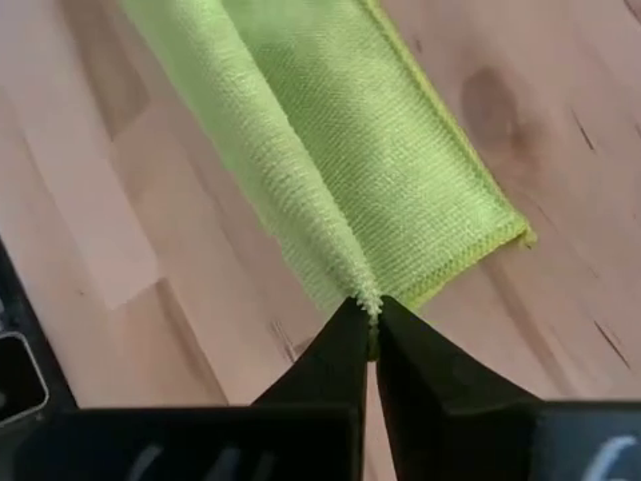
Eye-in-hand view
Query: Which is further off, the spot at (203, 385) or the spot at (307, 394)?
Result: the spot at (203, 385)
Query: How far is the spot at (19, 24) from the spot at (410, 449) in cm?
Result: 27.5cm
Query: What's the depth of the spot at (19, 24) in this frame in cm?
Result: 22.7cm
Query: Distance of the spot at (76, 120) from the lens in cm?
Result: 21.7cm
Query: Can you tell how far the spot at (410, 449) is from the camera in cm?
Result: 7.2cm
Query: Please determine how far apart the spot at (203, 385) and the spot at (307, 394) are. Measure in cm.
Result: 15.6cm
